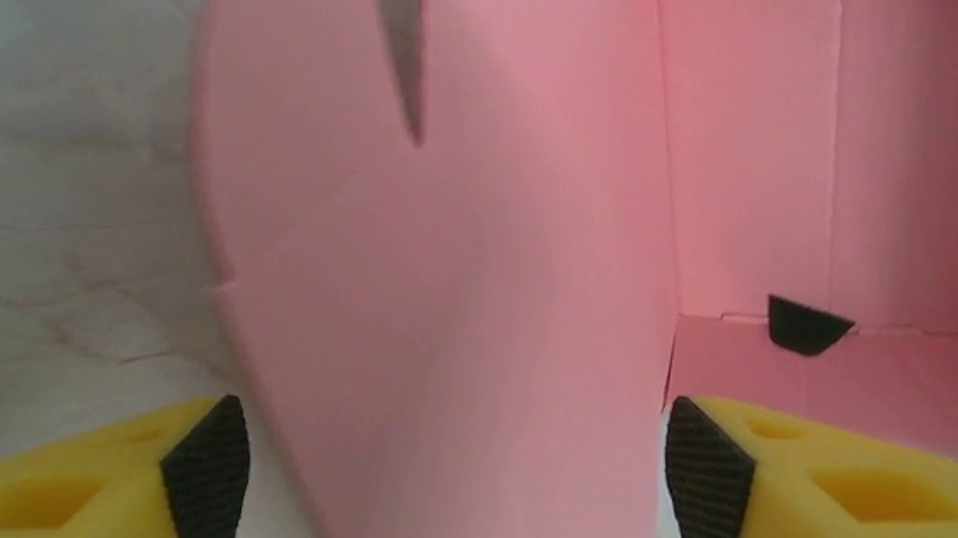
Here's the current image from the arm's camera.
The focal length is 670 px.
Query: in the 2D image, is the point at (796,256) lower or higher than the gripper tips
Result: higher
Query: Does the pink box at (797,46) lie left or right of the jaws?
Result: right
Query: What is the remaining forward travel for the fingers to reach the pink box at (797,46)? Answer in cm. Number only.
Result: 13.7
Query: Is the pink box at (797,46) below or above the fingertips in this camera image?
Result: above
